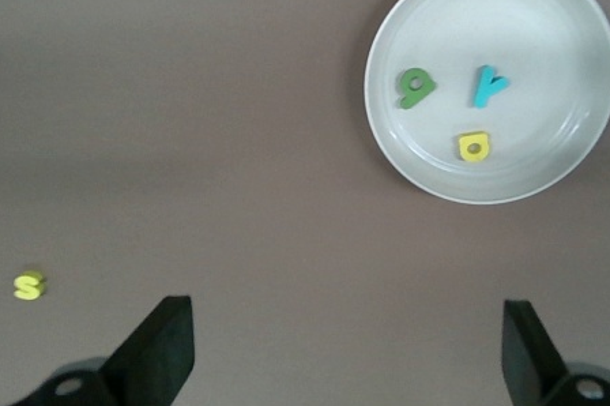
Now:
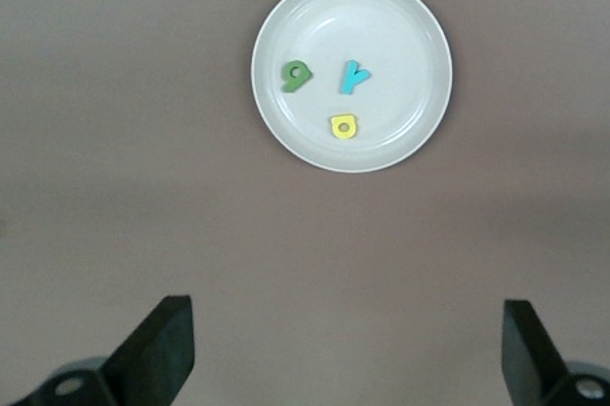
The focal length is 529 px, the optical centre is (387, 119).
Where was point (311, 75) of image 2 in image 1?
[434, 86]
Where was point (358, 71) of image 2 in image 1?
[495, 79]
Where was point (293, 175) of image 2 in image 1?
[408, 207]
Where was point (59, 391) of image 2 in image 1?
on the gripper
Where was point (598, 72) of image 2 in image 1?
out of view
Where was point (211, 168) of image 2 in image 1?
[307, 203]
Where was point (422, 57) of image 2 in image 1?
[576, 59]
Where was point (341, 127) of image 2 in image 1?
[470, 148]
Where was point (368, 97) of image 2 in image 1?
[506, 110]
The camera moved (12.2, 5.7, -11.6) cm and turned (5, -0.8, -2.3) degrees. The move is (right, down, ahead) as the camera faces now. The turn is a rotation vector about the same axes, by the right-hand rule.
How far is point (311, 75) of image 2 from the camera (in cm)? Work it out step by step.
Match in image 1: (434, 86)
Lens distortion: small
Corrected for the turn = (434, 86) rotated by (-5, 0.8, 2.3) degrees = (442, 134)
Disparity in x = 442 - 311 = 131 px
Pixels from centre = 442 - 387 = 55 px
Depth = (focal length * move right - pixels from centre * move ahead) / disparity = (529 * 12.2 - 55 * (-11.6)) / 131 = (6453.8 - (-638)) / 131 = 7091.8 / 131 = 54.1 cm
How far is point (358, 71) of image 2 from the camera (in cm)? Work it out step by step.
Match in image 1: (495, 79)
Lens distortion: small
Corrected for the turn = (495, 79) rotated by (-5, 0.8, 2.3) degrees = (503, 130)
Disparity in x = 503 - 358 = 145 px
Pixels from centre = 503 - 387 = 116 px
Depth = (focal length * move right - pixels from centre * move ahead) / disparity = (529 * 12.2 - 116 * (-11.6)) / 145 = (6453.8 - (-1345.6)) / 145 = 7799.4 / 145 = 53.8 cm
